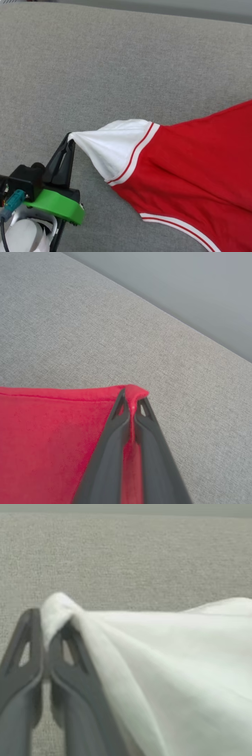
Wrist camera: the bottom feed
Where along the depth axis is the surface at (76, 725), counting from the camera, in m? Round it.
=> 0.07 m.
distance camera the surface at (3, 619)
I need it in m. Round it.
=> 0.25 m.
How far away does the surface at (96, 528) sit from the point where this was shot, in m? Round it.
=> 0.38 m.
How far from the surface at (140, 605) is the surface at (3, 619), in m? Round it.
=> 0.11 m.
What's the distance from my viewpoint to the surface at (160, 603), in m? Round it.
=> 0.29 m.
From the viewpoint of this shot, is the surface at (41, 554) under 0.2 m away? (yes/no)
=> No.
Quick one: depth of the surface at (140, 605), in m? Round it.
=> 0.29 m.
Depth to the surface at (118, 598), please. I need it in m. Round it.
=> 0.29 m.
